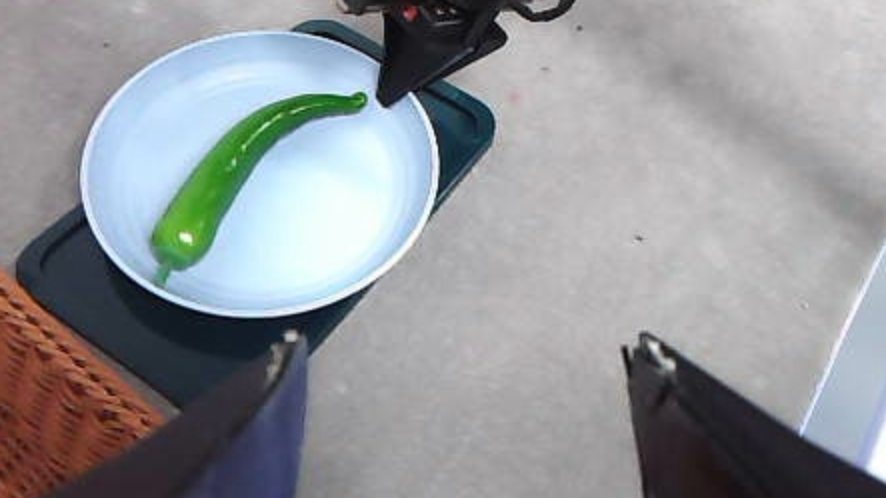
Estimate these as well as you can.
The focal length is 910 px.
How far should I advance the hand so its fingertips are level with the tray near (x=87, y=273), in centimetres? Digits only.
33.5
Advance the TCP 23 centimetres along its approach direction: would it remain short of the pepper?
Yes
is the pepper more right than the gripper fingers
No
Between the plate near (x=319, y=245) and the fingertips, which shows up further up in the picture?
The plate near (x=319, y=245)
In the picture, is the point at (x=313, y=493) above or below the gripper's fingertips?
Below
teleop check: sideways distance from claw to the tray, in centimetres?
21.0 to the left
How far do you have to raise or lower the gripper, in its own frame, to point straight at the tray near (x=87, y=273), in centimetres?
14.9 down
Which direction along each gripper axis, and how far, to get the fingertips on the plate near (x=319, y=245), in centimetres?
8.8 to the left; 14.5 down; 36.3 forward
